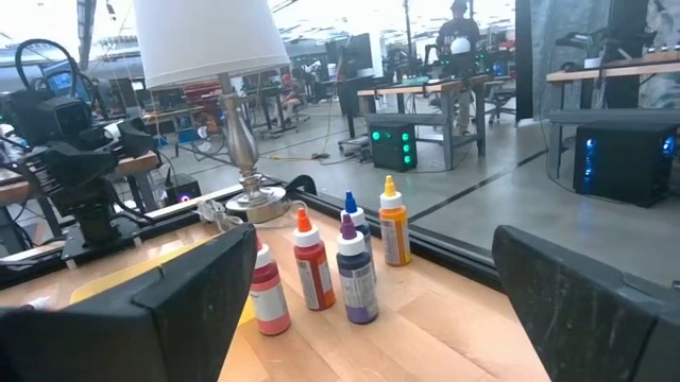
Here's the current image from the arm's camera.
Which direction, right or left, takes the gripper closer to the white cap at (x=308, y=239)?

left

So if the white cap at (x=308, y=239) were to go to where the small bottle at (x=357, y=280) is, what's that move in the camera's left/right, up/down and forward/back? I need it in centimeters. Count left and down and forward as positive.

(-5.1, 3.9, -2.3)

